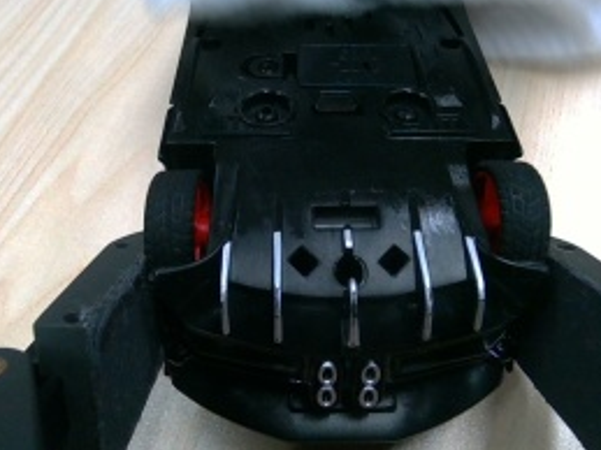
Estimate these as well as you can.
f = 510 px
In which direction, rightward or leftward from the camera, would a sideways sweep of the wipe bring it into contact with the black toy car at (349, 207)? Leftward.
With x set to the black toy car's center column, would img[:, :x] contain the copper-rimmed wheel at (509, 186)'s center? No.
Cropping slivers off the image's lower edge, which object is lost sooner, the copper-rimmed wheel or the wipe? The copper-rimmed wheel.
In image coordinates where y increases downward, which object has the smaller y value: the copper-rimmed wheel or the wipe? The wipe.
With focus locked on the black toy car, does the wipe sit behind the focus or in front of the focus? Behind the focus.
